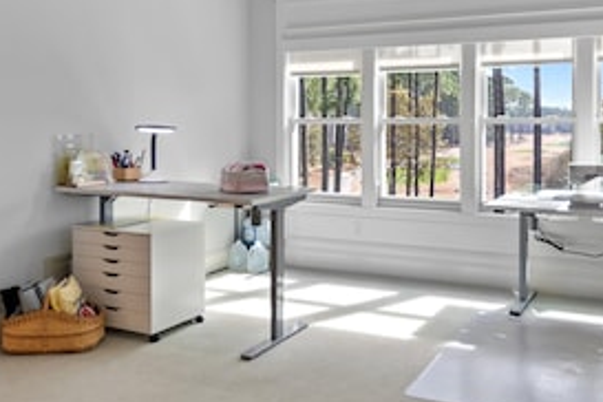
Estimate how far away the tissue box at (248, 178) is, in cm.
375.4
